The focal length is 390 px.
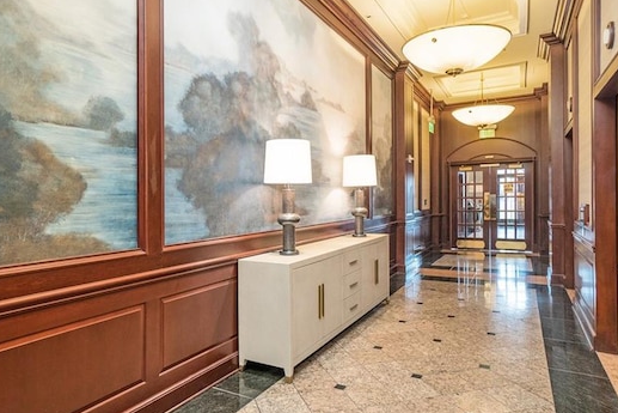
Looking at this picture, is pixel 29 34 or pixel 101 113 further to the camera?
pixel 101 113

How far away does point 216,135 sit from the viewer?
9.73ft

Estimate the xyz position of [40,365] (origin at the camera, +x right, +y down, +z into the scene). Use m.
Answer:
(-1.30, 0.76, 1.84)

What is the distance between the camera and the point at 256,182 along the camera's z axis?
3.41 m

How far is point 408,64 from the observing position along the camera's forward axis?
7.13 meters

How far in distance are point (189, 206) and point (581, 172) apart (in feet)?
14.6

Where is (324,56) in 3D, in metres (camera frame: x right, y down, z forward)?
(0.18, -1.80, 4.71)

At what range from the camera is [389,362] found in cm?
331

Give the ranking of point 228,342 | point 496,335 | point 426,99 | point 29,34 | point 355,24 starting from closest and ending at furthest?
point 29,34 < point 228,342 < point 496,335 < point 355,24 < point 426,99

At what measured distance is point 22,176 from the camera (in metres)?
1.76

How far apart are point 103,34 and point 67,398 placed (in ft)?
6.38

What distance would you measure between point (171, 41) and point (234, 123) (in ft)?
2.60

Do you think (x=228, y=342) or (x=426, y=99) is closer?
(x=228, y=342)

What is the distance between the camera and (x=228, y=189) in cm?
309

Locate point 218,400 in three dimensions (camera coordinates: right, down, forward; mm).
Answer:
(-629, 1335, 2681)

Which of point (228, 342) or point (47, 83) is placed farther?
point (228, 342)

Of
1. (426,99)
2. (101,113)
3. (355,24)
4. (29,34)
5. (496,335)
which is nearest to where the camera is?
(29,34)

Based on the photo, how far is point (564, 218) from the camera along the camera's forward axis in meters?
6.16

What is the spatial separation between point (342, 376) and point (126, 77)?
258 centimetres

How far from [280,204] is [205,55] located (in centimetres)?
151

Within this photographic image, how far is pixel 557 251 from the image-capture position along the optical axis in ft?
20.5

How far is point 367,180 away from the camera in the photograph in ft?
16.0

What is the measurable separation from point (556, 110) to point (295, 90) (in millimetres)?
4618
